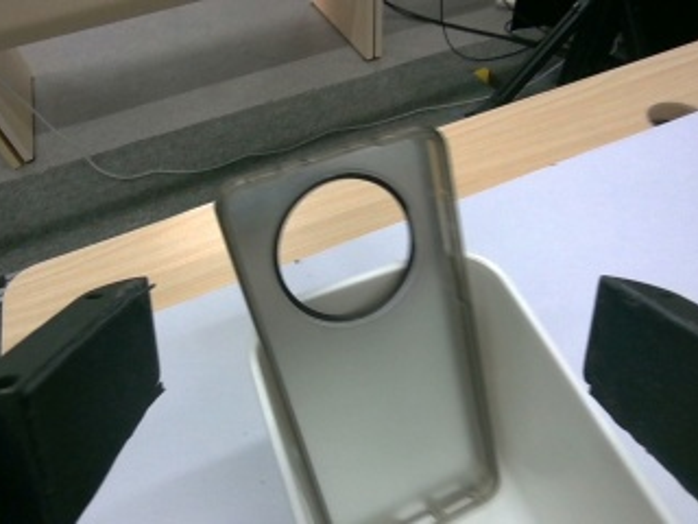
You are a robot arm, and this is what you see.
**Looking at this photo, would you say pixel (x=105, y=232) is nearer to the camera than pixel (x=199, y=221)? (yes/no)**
No.

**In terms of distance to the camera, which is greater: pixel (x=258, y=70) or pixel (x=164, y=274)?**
Pixel (x=258, y=70).

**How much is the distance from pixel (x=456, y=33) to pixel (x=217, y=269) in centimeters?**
176.7 centimetres.

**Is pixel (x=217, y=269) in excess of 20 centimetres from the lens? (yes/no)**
Yes.

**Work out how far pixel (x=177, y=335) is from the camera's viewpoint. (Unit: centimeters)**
28.7 centimetres.

